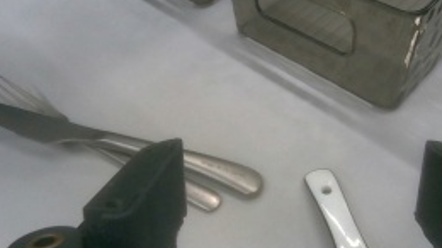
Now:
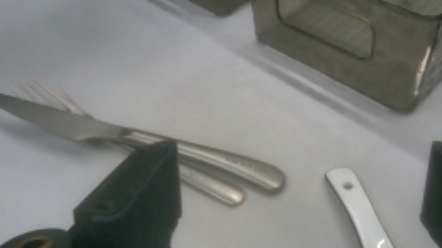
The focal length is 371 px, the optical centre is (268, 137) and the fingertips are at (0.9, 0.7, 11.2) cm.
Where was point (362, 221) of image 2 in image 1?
[339, 228]
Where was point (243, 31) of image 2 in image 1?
[225, 22]
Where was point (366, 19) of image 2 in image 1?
[346, 13]
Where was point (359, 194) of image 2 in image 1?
[337, 199]
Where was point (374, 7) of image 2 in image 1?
[354, 1]
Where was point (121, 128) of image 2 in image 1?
[96, 130]
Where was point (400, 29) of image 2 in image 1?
[381, 24]
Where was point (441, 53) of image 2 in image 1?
[425, 47]
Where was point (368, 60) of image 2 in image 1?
[349, 55]
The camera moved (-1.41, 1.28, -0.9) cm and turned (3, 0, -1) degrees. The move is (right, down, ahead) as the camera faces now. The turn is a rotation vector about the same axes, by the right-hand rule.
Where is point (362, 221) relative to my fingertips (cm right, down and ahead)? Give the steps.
In image 1: (339, 228)
Lens distortion: small
Without the rotation = (339, 228) rotated by (-3, 0, 1) degrees = (338, 250)
Disparity in y = 250 - 221 = 29 px
Pixels from centre = 250 - 137 = 113 px
Depth = (focal length * move down - pixels from centre * move ahead) / disparity = (371 * 1.28 - 113 * (-0.9)) / 29 = (474.88 - (-101.7)) / 29 = 576.58 / 29 = 19.9 cm
Right of the camera = (x - centre x) * depth / focal length = (362 - 268) * 19.9 / 371 = 5.0 cm
Down from the camera = (y - centre y) * depth / focal length = (221 - 137) * 19.9 / 371 = 4.5 cm
From the fingertips = (right, down, depth) - fingertips = (5.0, 4.5, 19.9) - (0.9, 0.7, 11.2) = (4.1, 3.8, 8.7) cm
Between the fingers? no
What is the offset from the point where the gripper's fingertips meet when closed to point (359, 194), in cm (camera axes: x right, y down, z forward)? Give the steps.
In image 1: (337, 199)
Lens distortion: small
Without the rotation = (337, 199) rotated by (-3, 0, 1) degrees = (336, 220)
Disparity in y = 220 - 194 = 26 px
Pixels from centre = 220 - 137 = 83 px
Depth = (focal length * move down - pixels from centre * move ahead) / disparity = (371 * 1.28 - 83 * (-0.9)) / 26 = (474.88 - (-74.7)) / 26 = 549.58 / 26 = 21.1 cm
Right of the camera = (x - centre x) * depth / focal length = (359 - 268) * 21.1 / 371 = 5.2 cm
Down from the camera = (y - centre y) * depth / focal length = (194 - 137) * 21.1 / 371 = 3.2 cm
From the fingertips = (right, down, depth) - fingertips = (5.2, 3.2, 21.1) - (0.9, 0.7, 11.2) = (4.3, 2.5, 9.9) cm
Between the fingers? no
